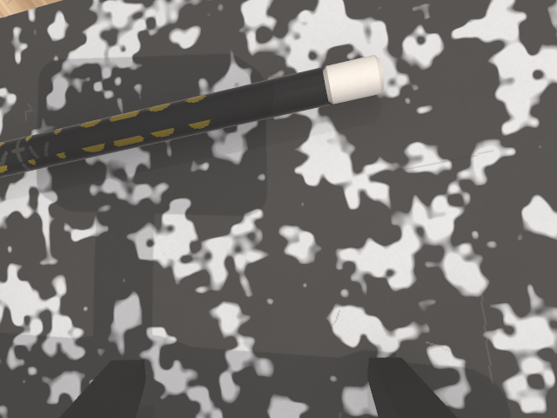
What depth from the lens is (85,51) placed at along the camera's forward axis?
0.459ft

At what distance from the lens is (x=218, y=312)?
12.7 centimetres

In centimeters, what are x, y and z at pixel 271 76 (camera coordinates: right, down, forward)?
(-0.2, -3.5, 13.0)

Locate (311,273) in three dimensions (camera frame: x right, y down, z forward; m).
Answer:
(0.008, 0.016, 0.124)

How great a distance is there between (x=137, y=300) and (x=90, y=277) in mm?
15

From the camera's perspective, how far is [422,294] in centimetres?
12.0

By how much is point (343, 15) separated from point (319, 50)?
1.1 cm

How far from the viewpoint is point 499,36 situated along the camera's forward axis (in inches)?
4.80

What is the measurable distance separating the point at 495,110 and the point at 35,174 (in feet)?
0.402

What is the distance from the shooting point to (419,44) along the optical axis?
0.409 feet

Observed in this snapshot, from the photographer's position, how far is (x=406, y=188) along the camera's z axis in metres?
0.122

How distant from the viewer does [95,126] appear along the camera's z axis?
0.127 metres

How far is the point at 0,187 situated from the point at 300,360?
97 millimetres

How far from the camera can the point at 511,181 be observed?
11.9cm

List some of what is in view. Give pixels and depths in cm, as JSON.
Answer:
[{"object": "pen", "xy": [160, 123], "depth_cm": 12.4}]
